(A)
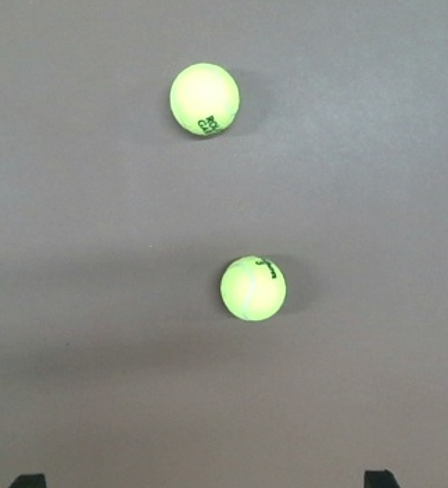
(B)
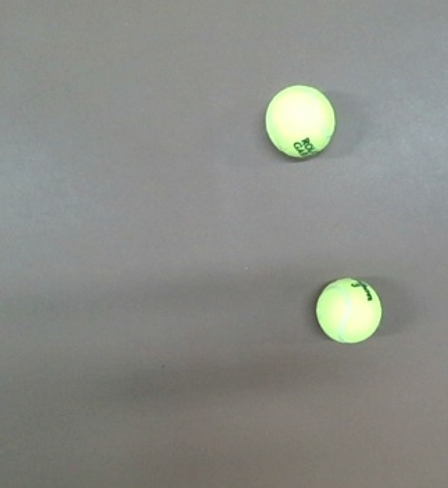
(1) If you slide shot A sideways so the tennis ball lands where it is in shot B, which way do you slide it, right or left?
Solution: Right
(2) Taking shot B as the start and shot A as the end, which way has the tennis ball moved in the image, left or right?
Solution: Left
